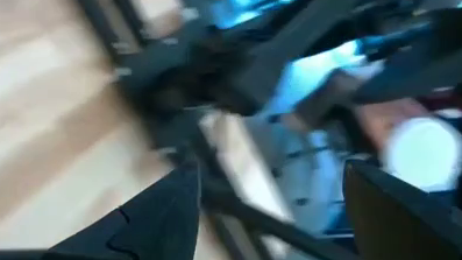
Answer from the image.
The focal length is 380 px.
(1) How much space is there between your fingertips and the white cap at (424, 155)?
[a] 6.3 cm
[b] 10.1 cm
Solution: a
